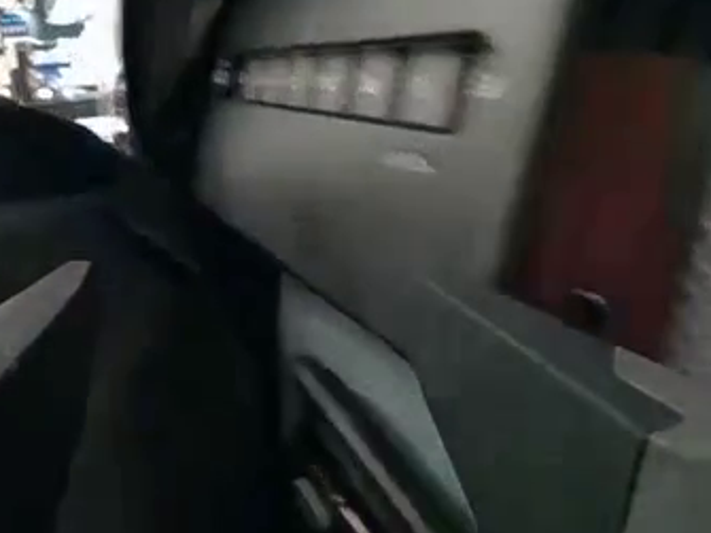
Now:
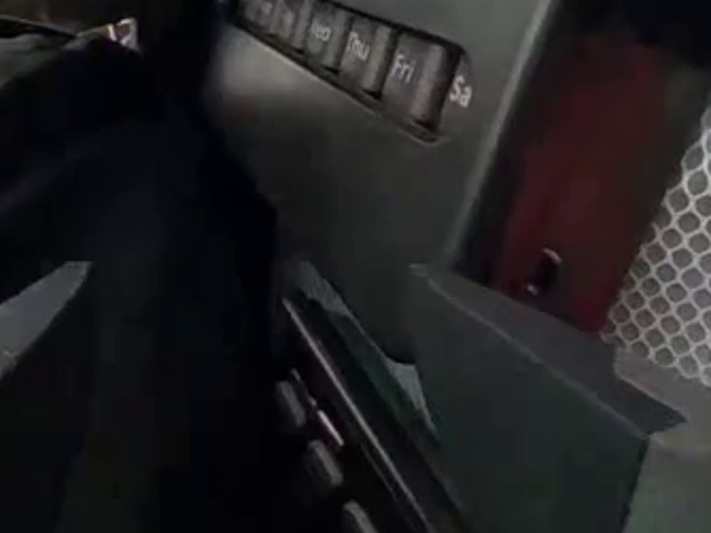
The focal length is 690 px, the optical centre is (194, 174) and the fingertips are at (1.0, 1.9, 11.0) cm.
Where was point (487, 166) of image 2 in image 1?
[518, 159]
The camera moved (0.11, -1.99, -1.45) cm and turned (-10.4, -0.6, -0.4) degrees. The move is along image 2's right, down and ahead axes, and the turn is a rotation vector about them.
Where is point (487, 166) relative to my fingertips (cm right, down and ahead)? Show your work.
In image 1: (518, 159)
Lens distortion: small
Without the rotation = (518, 159) rotated by (10.4, 0.6, 0.4) degrees = (534, 34)
Parallax in y = 34 - 166 = -132 px
Pixels from centre = 34 - 174 = -140 px
Depth = (focal length × move down - pixels from centre × move ahead) / parallax = (690 × (-1.99) - (-140) × (-1.45)) / (-132) = (-1373.1 - 203) / (-132) = -1576.1 / (-132) = 11.9 cm
Right of the camera = (x - centre x) × depth / focal length = (487 - 194) × 11.9 / 690 = 5.1 cm
Down from the camera = (y - centre y) × depth / focal length = (166 - 174) × 11.9 / 690 = -0.1 cm
Offset = (right, down, depth) - fingertips = (5.1, -0.1, 11.9) - (1.0, 1.9, 11.0) = (4.1, -2.0, 0.9) cm
Between the fingers? no
